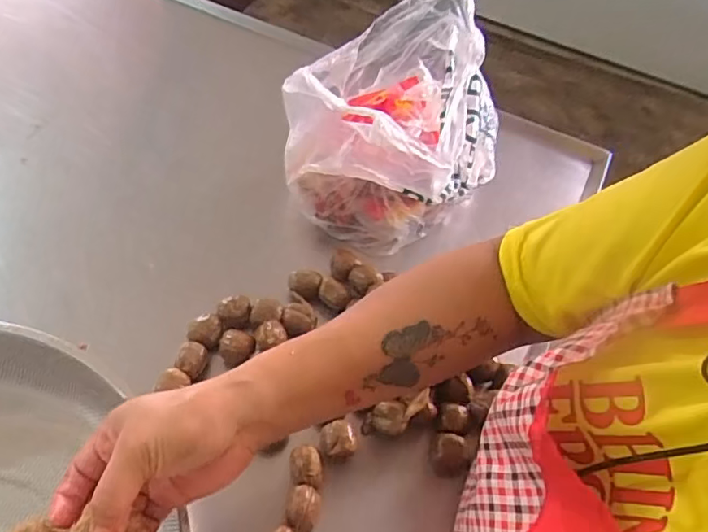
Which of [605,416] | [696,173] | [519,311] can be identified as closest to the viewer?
[605,416]

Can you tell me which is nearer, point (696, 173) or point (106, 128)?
point (696, 173)

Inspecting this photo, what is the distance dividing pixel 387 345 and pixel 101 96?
0.627 metres

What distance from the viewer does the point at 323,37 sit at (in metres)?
2.363

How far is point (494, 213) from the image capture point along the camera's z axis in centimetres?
71.3

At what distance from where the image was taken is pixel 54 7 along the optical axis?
2.750 feet

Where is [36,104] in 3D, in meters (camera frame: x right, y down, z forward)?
(-0.429, -0.218, 0.724)

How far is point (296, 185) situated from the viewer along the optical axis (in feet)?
2.026

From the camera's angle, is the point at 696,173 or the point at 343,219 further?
the point at 343,219

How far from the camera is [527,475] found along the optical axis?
0.940 ft

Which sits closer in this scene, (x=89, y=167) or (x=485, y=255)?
(x=485, y=255)

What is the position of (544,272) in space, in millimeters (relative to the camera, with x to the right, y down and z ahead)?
(119, 4, 351)

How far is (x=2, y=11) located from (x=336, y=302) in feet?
2.395

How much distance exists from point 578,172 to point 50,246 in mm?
674

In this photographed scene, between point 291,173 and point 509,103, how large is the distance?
1.826 meters

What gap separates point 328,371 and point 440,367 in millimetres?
81

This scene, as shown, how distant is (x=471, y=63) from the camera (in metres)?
0.589

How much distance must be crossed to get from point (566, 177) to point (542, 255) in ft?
1.449

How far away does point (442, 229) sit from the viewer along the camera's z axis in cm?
68.4

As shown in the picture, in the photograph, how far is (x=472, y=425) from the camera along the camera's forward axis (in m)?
0.531

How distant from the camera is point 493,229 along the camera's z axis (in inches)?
28.04

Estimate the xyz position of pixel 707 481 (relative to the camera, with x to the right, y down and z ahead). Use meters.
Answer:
(0.138, 0.084, 0.222)

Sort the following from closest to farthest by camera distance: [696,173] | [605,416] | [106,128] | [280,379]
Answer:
[605,416]
[696,173]
[280,379]
[106,128]
